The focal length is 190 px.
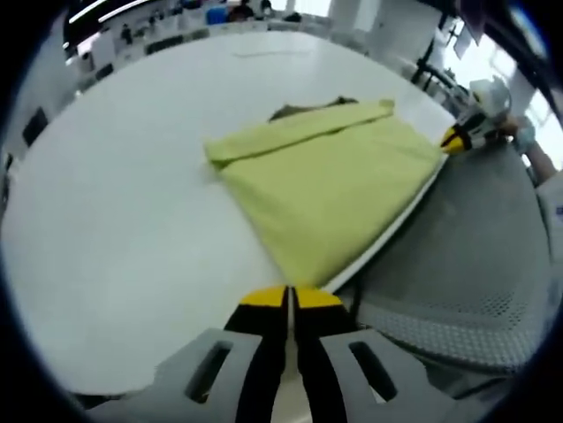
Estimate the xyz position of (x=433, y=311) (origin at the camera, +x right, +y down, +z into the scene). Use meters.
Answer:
(0.169, 0.114, 0.136)

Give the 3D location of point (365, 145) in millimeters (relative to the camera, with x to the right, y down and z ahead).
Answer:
(114, -89, 226)

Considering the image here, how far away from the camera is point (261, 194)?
16.8cm

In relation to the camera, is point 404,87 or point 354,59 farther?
point 354,59

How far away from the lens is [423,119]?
35.1 cm

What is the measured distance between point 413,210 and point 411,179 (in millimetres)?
45

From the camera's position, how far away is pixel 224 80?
30.6 centimetres

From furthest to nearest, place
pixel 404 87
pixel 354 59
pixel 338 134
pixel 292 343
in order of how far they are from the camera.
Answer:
pixel 354 59
pixel 404 87
pixel 338 134
pixel 292 343

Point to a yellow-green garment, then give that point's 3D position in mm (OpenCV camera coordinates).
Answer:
(325, 180), at (44, -30, 182)

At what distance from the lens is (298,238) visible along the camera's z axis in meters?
0.148

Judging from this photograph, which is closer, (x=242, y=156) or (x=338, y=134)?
(x=242, y=156)

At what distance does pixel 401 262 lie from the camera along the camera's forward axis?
166 millimetres

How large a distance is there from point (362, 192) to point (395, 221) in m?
0.053

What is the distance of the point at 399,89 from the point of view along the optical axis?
44.3 cm

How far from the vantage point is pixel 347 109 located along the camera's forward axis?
267 mm

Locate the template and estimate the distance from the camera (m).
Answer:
(303, 109), 0.256 m

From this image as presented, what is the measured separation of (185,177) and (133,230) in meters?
0.081

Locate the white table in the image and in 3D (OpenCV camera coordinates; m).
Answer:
(131, 203), at (-0.167, -0.008, 0.159)

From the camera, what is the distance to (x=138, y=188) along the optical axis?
16.9cm

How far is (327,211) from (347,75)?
0.476 metres
